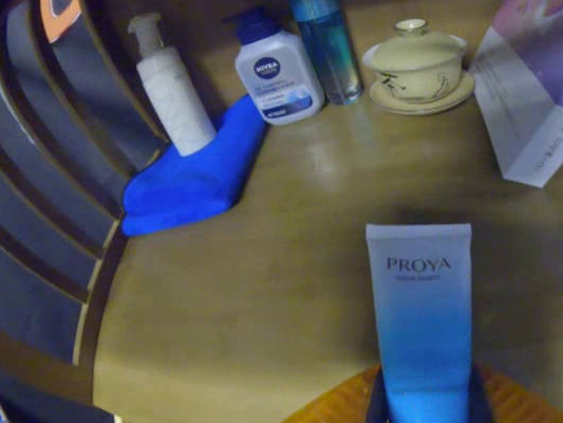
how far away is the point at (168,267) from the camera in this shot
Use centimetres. Approximately 26.6 cm
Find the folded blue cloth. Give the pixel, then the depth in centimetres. (191,179), 28.6 cm
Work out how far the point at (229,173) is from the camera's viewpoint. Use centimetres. Approximately 27.8 cm
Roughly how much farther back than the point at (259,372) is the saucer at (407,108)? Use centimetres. Approximately 7.1 cm
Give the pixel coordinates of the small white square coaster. This photo doesn't show any small white square coaster.
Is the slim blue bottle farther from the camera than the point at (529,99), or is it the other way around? The slim blue bottle
